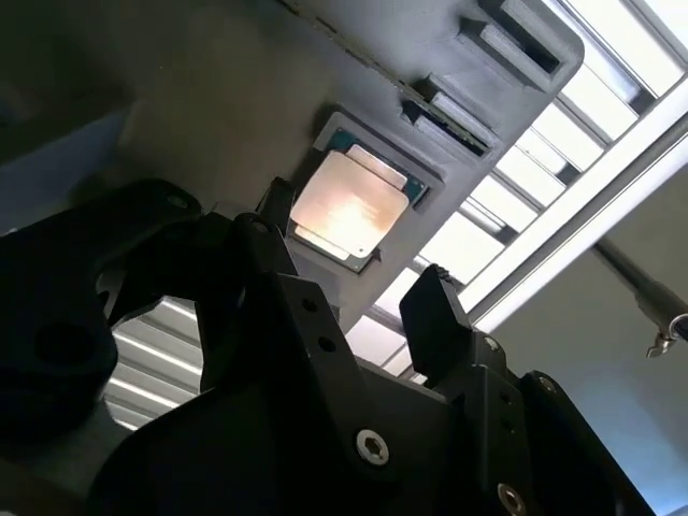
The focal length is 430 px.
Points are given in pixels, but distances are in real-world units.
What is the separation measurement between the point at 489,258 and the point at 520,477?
0.537 ft

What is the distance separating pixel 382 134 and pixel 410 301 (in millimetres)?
76

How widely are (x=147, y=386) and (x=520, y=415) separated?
0.251 meters

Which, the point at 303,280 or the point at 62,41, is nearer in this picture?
the point at 303,280

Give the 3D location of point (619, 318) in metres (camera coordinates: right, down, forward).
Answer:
(0.323, 0.072, 0.492)

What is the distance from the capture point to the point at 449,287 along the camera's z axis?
0.465 feet

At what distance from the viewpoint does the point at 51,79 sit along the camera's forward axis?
16.9 cm

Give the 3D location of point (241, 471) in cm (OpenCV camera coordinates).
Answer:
(-1.5, 3.1, 6.0)

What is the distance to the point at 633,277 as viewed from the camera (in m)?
0.405

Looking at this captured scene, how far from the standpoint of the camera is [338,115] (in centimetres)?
16.8

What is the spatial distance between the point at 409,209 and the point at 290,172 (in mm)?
57

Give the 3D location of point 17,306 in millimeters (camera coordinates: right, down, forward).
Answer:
(-47, 7, 60)

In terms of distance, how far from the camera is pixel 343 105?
175mm

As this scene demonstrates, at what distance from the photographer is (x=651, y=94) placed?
0.595 feet

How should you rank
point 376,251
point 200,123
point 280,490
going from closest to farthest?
point 280,490, point 200,123, point 376,251

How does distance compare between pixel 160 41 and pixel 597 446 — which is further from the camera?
pixel 160 41

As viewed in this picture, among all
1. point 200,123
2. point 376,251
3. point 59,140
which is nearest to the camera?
point 59,140

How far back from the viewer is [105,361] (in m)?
0.060

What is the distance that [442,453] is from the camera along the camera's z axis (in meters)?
0.078

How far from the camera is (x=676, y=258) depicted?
1.403 feet

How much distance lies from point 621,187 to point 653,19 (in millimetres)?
72

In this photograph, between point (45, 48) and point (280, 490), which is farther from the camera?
point (45, 48)

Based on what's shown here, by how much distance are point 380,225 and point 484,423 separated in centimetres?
11.9
